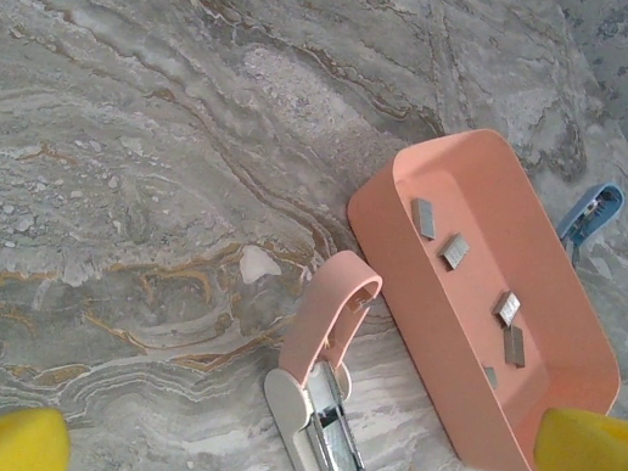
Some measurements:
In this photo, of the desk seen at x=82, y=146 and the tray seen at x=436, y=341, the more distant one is the tray.
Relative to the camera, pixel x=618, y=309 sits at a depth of 434 mm.
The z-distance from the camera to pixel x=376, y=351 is 247 mm.
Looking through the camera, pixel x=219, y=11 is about 266 mm away.
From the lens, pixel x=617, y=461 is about 71 mm away.
